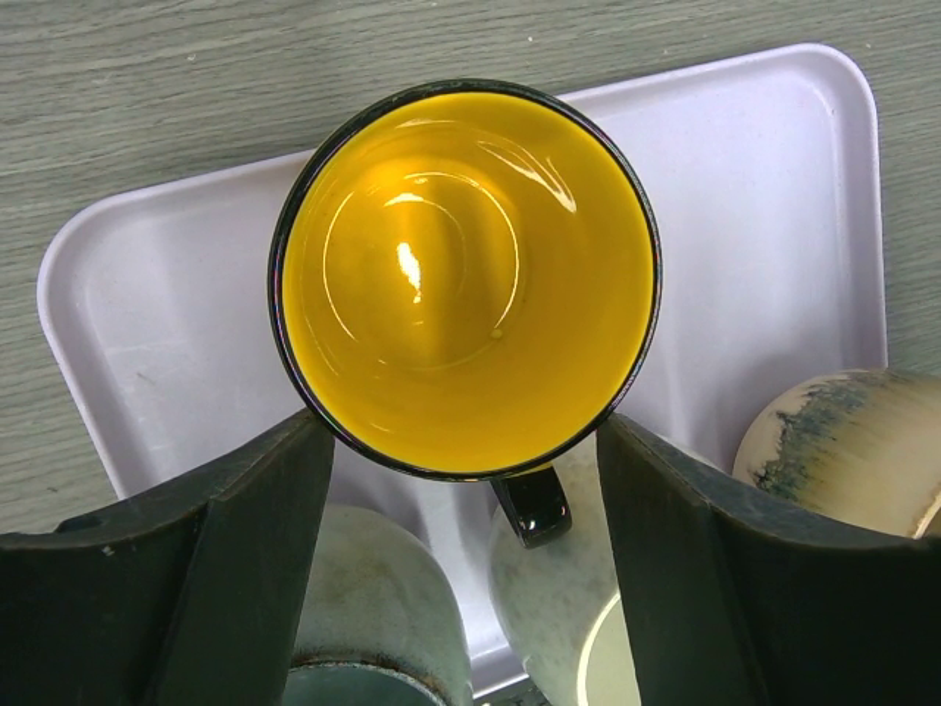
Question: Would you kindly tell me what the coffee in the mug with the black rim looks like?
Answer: There is actually no coffee to describe, as the mug with the black rim is empty.

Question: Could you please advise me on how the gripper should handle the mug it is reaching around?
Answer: Please grip it gently but firmly by its sides and keep it upright, as it may be breakable.

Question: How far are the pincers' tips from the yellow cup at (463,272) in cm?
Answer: The yellow cup at (463,272) is located 5.4 centimeters from the end effector's fingertips.

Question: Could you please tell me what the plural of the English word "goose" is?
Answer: Geese.

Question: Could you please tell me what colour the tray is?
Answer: Pale lilac-white.

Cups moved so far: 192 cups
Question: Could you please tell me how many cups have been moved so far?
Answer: So far, 192 cups have been moved.

